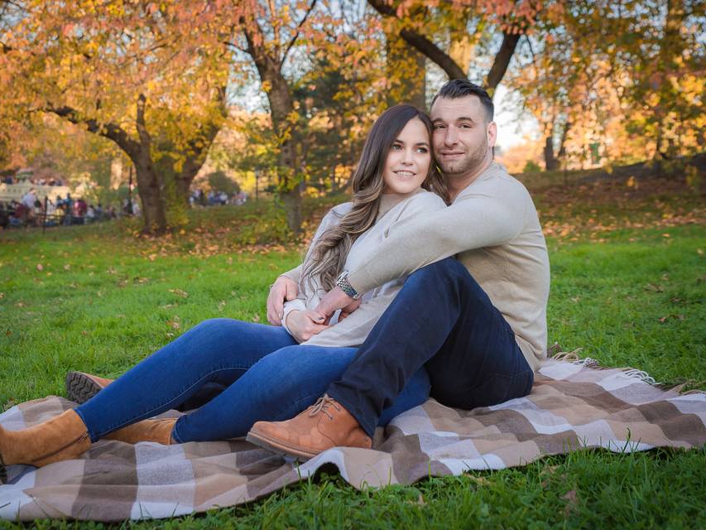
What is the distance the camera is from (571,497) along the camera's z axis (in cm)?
210

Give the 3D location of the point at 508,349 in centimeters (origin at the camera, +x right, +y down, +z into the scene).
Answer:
(71, 38, 280)

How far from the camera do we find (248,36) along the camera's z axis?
490 inches

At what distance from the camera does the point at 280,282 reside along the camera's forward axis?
11.5 feet

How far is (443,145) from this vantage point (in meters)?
3.22

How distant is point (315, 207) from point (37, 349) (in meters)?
13.8

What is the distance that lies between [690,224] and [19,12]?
52.0 feet

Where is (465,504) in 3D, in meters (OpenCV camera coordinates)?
(0.37, 0.80, 2.04)

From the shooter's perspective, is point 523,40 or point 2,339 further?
point 523,40

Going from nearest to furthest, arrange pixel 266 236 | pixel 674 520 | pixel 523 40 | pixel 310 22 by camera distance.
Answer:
pixel 674 520 → pixel 310 22 → pixel 266 236 → pixel 523 40

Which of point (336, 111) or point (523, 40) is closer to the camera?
point (523, 40)

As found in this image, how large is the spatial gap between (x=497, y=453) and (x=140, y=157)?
1627cm

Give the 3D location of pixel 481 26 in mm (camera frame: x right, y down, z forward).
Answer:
(2432, -4533, 11651)

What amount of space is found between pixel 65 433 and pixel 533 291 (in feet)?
7.20

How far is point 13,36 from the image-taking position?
40.4ft

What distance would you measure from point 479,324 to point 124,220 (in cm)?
2068

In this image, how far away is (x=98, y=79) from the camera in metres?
12.0

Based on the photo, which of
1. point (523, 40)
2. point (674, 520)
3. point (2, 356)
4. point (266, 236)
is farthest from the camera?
point (523, 40)

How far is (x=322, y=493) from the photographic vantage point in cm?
215

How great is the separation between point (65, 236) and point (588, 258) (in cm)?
1557

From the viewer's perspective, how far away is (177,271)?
10.1 meters

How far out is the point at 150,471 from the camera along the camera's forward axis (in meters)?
2.35
